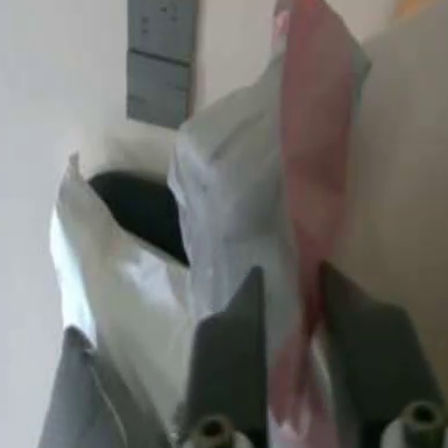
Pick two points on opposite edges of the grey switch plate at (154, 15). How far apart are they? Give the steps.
Real size ≈ 9.1 cm
Edge pixels: (128, 14), (197, 19)
Apparent size = sqrt((197 - 128)^2 + (19 - 14)^2) = 69 px
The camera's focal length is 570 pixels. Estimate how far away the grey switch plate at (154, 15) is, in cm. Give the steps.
Depth = focal length * real size / apparent size = 570 * 9.1 / 69 = 75.2 cm
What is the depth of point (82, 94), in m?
0.821
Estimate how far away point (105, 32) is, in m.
0.760
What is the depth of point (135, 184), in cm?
89.0
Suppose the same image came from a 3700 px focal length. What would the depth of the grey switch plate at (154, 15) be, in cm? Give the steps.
Depth = focal length * real size / apparent size = 3700 * 9.1 / 69 = 488.0 cm
